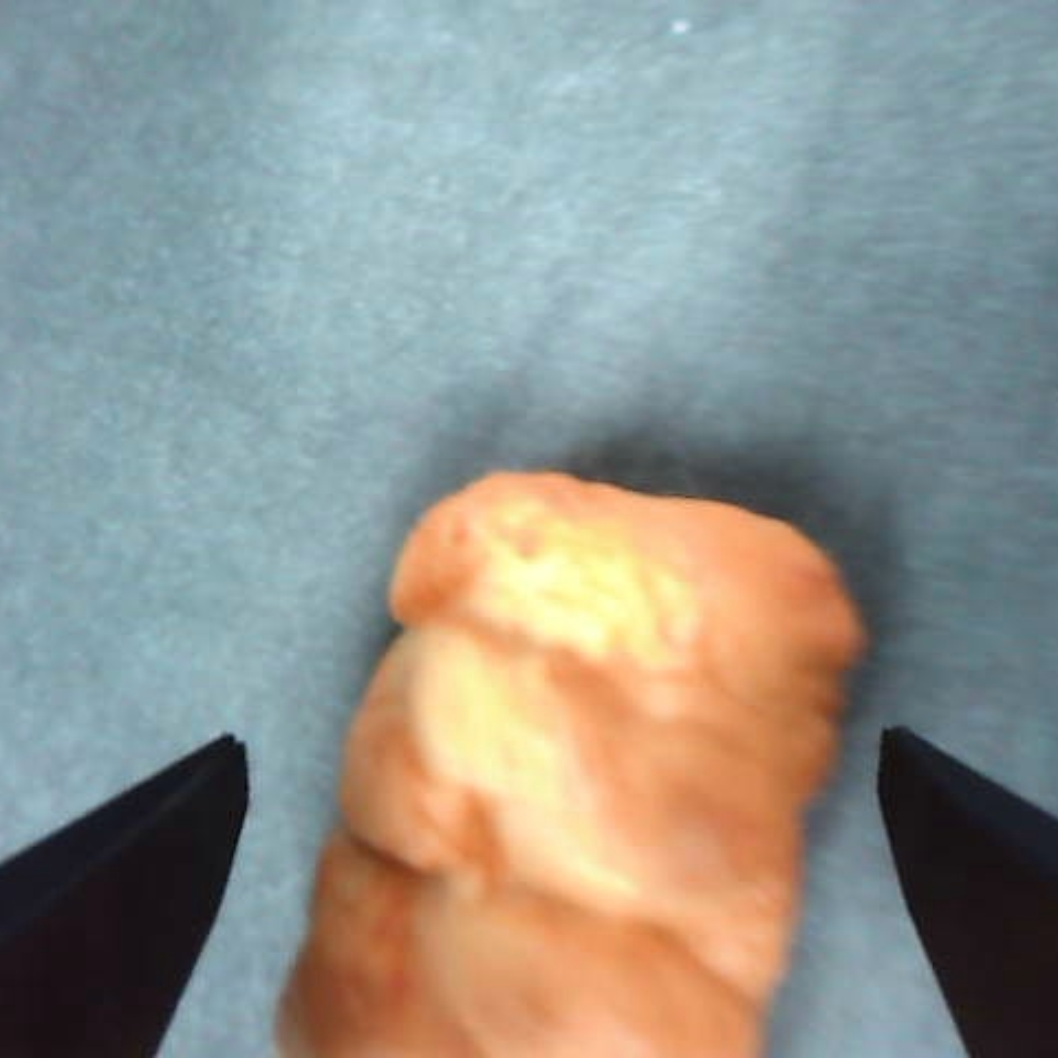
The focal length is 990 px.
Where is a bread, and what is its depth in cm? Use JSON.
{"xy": [589, 772], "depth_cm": 10.3}
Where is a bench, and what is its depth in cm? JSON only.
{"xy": [173, 331], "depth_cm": 15.8}
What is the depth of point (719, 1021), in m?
0.102
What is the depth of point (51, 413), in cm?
15.9
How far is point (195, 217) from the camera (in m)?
0.160
